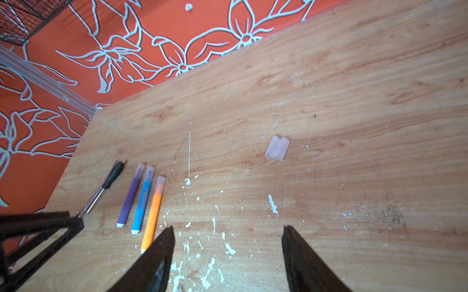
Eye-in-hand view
Left or right: which direction should I push the blue pen near column 150, row 169 to widen its gap from the photo's centre line?
Answer: Left.
If the gripper moved right, as seen from its wrist camera, would that carry it toward the orange pen near column 148, row 236?
Answer: No.
Sorting the image centre and the blue pen near column 150, row 169 by x descending, which comes first, the object or the centre?
Answer: The centre.
